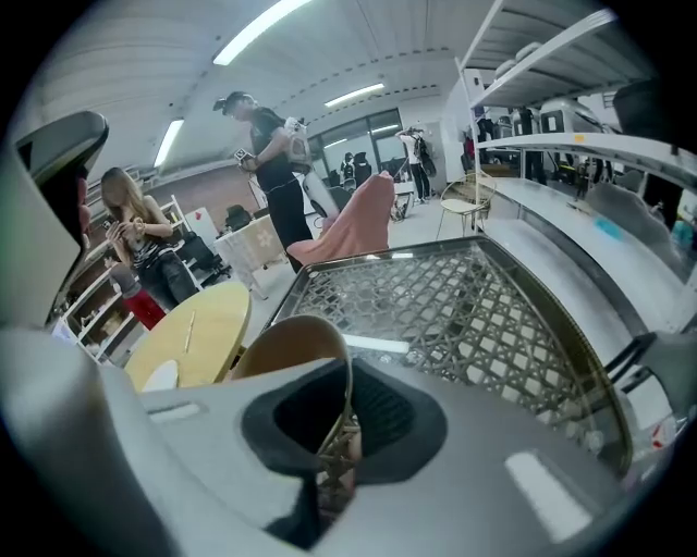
the tan bowl near (285, 344) observed depth (cm) ... 13.9
point (356, 264) range from camera (cm) ... 49.0
camera-to-point (228, 157) distance (cm) ... 309.8
point (236, 233) range from camera (cm) ... 134.1
point (452, 137)–the tan bowl near (285, 344) distance (cm) ... 497.7
